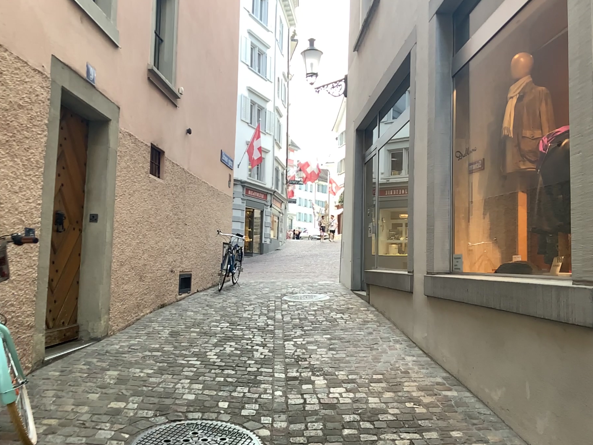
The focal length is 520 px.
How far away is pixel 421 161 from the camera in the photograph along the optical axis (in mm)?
4744

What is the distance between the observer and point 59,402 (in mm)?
3188

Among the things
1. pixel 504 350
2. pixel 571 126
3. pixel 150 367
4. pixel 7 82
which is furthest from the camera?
pixel 150 367

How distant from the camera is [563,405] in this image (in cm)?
252

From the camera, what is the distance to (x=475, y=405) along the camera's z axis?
3359 mm

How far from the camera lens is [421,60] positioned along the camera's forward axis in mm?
4811

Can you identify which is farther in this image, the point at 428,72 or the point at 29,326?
the point at 428,72

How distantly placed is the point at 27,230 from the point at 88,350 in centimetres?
128

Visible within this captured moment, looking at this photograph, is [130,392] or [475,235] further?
[475,235]

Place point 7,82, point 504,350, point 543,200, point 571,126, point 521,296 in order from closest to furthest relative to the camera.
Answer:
1. point 571,126
2. point 521,296
3. point 504,350
4. point 7,82
5. point 543,200

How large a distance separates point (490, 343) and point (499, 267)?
3.98ft

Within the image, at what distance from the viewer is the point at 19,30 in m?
3.51

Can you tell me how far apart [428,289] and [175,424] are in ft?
8.08

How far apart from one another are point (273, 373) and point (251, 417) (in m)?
0.90

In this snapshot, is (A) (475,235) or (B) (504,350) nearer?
(B) (504,350)

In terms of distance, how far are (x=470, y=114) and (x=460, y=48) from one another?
58 cm

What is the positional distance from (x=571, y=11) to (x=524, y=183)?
1787mm

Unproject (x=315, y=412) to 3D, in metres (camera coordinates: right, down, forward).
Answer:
(0.12, 1.18, 3.27)

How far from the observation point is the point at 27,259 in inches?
146

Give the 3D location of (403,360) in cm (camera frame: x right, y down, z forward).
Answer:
(89, 115, 438)

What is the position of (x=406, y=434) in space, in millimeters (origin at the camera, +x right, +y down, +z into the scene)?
(614, 1186, 2950)

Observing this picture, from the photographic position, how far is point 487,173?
4642 mm

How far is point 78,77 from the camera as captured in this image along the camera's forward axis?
179 inches
